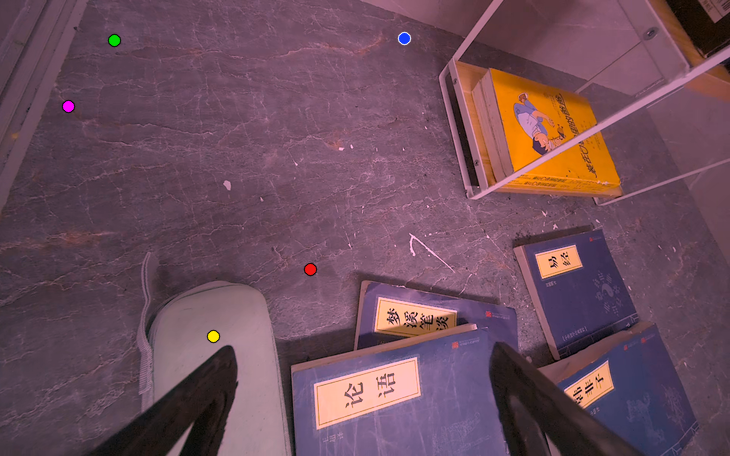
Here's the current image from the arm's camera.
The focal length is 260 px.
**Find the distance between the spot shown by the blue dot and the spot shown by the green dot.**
~37.2 centimetres

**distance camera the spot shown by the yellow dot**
~17.7 centimetres

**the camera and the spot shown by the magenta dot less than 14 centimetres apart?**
nope

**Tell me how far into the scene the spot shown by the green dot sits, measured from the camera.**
~26.0 centimetres

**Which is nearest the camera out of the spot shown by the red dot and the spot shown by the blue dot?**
the spot shown by the red dot

